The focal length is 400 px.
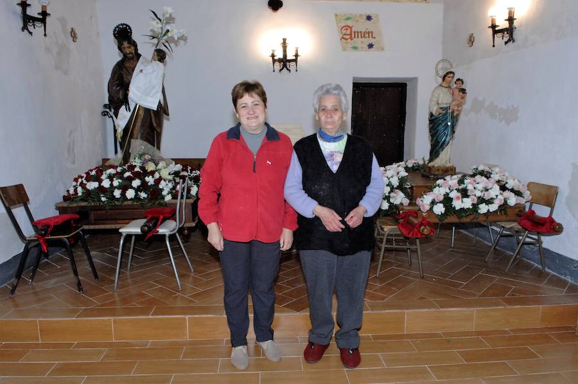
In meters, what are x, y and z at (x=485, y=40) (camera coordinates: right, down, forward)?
(2.56, -1.98, 5.27)

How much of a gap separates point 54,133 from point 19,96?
2.56 ft

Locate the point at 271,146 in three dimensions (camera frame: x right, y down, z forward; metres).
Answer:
(-0.10, -0.27, 2.35)

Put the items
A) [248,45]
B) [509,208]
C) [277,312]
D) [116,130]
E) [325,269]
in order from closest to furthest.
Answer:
[325,269] → [277,312] → [509,208] → [116,130] → [248,45]

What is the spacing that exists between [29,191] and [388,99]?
553 cm

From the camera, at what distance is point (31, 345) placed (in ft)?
9.37

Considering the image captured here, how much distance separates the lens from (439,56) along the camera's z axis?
6656 millimetres

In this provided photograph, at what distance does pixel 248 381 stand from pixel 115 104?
152 inches

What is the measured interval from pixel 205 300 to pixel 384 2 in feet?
18.3

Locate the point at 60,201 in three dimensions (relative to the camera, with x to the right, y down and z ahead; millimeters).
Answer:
(-2748, 112, 4848)

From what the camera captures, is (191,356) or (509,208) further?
(509,208)

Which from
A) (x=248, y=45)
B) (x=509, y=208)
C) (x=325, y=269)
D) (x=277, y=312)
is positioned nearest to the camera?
(x=325, y=269)

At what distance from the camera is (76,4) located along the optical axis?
5.50 metres

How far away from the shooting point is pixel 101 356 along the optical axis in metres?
2.70

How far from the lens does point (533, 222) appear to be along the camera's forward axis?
370 cm

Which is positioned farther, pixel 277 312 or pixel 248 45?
pixel 248 45

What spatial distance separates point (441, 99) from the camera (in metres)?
5.28

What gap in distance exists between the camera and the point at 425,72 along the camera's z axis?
6703 millimetres

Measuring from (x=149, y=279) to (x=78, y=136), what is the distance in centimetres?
276

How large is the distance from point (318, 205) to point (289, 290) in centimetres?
139

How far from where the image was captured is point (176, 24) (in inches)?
249

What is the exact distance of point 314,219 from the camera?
7.59 ft

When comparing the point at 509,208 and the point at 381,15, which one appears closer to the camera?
the point at 509,208
